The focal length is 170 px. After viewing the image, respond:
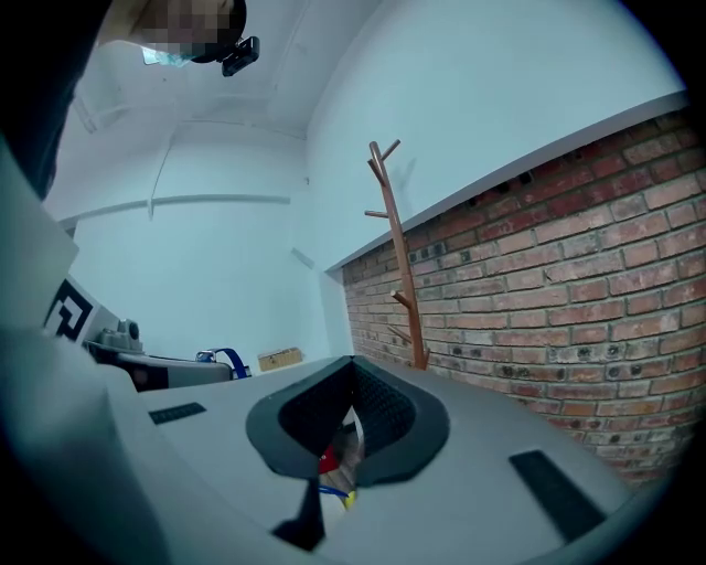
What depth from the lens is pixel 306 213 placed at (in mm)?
1375

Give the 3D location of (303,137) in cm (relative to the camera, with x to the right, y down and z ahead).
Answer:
(-57.8, -161.2, 148.1)

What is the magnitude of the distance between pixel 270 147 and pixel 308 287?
4.856ft

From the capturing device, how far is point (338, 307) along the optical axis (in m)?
1.306

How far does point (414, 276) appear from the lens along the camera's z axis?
74.3cm

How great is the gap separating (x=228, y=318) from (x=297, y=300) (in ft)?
1.682

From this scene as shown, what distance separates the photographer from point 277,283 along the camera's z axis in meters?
1.194

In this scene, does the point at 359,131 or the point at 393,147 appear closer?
the point at 393,147

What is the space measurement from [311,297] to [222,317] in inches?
26.50

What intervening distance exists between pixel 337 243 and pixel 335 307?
514 millimetres

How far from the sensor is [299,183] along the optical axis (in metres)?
1.404

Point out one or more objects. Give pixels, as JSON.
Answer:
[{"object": "backpack", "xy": [333, 465]}]

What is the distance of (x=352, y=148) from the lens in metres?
0.800

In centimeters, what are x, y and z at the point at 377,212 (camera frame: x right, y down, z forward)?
(7.2, -22.3, 51.4)

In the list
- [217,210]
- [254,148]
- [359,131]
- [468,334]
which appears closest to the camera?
[468,334]

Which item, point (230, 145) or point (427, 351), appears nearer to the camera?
point (427, 351)

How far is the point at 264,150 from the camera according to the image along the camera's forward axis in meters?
1.269

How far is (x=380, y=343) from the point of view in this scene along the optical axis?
3.266 ft
